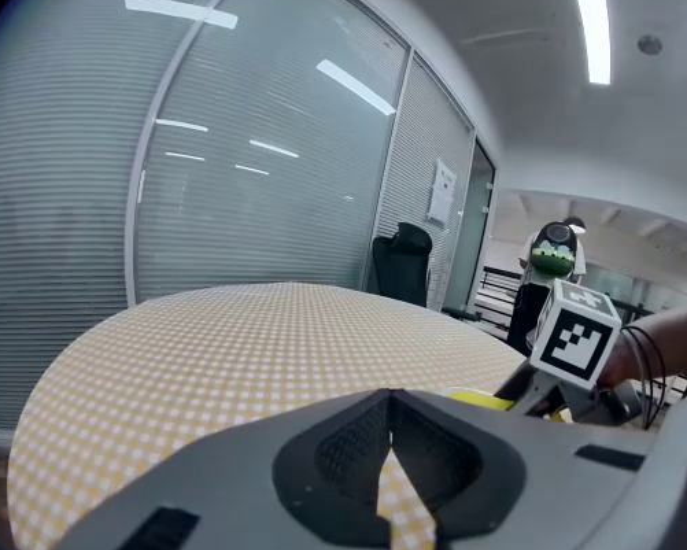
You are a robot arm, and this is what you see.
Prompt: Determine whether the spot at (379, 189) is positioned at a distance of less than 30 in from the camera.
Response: no

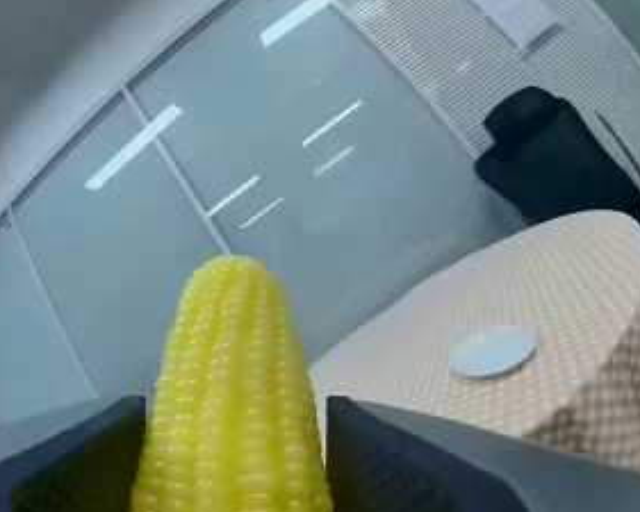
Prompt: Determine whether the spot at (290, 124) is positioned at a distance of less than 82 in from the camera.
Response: yes

